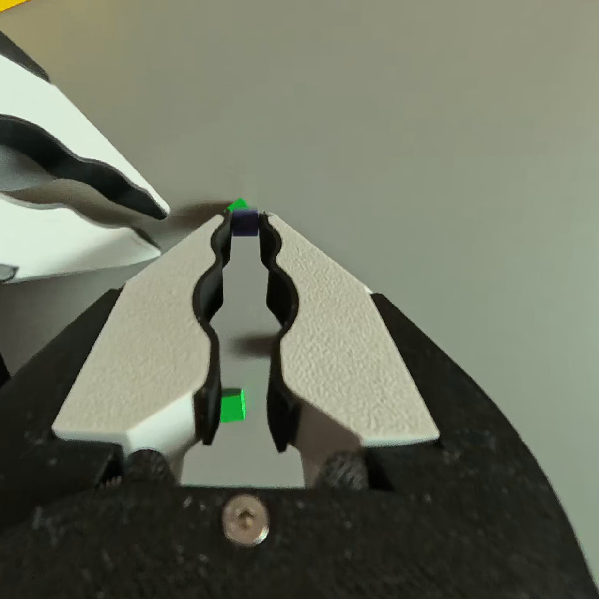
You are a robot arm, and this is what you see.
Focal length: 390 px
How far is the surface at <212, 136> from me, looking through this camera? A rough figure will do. 17 centimetres
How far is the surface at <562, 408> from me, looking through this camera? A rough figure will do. 19 centimetres
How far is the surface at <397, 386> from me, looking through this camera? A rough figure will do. 8 centimetres
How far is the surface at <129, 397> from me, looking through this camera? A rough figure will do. 7 centimetres
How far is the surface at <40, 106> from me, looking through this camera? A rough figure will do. 11 centimetres
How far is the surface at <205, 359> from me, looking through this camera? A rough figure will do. 8 centimetres
